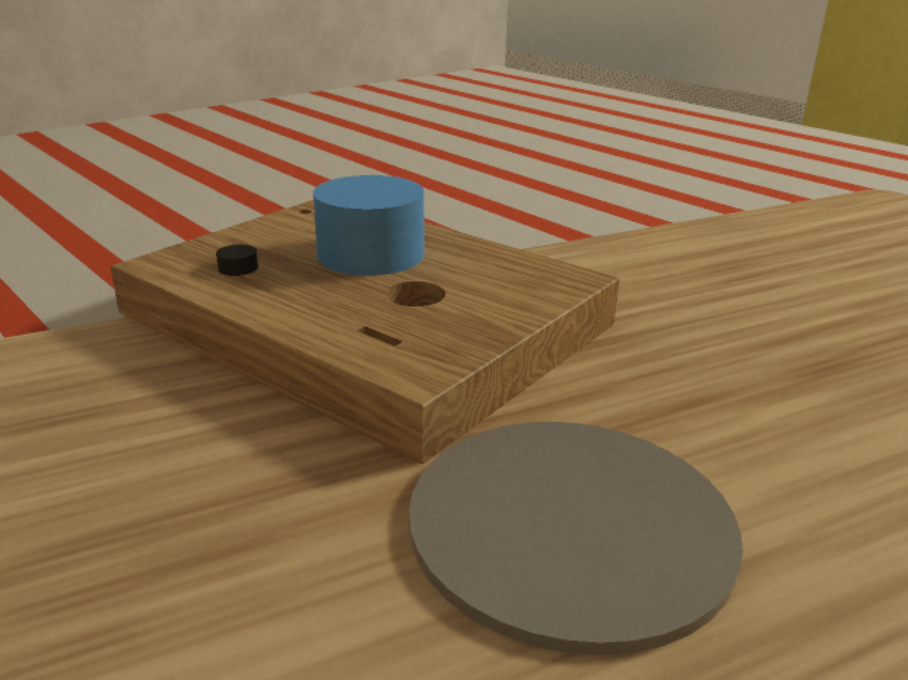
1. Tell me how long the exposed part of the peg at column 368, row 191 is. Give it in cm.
3 centimetres.
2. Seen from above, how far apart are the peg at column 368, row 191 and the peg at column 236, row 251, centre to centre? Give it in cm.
5 centimetres.
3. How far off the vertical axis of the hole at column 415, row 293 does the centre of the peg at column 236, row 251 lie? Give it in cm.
7 centimetres.
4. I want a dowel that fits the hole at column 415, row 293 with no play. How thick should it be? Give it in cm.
2 centimetres.
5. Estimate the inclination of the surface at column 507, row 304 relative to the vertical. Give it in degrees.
90 degrees.
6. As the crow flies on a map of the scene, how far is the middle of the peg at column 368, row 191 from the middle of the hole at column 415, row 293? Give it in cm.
4 centimetres.
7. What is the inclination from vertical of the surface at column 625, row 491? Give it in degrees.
90 degrees.
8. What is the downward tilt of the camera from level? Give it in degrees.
28 degrees.
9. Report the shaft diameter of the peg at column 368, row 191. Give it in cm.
4 centimetres.
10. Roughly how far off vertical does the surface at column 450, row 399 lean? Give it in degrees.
1 degree.
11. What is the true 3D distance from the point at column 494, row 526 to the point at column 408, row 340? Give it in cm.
8 centimetres.
